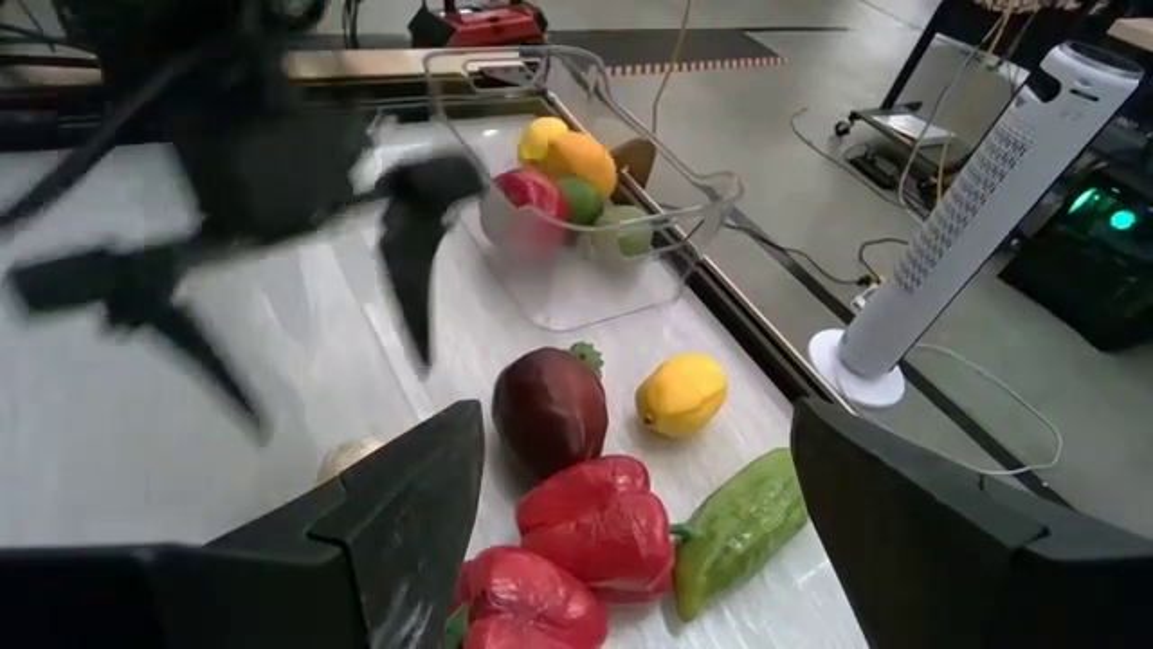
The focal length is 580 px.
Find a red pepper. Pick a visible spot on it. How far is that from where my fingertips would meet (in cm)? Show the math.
Where the fingertips would meet: at (641, 427), depth ≈ 10.9 cm
Red pepper: at (590, 516), depth ≈ 29.0 cm
Forward = object depth - fingertip depth = 29.0 - 10.9 = 18.1 cm
Right of the fingertips ≈ -0.8 cm
Down from the fingertips ≈ 7.5 cm
Straight-line distance = √(forward² + right² + down²) = √(18.1² + (-0.8)² + 7.5²) = 19.6 cm
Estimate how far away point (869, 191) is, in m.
2.823
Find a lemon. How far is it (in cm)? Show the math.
Position in the image: (681, 393)
Edge pixels: (650, 428), (716, 362)
Apparent size = √((716 - 650)² + (428 - 362)²) = 93 px
Real size ≈ 6.5 cm
Distance = focal length · real size / apparent size = 580 · 6.5 / 93 = 40.5 cm
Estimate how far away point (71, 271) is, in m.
0.208
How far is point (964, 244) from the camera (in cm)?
138.9
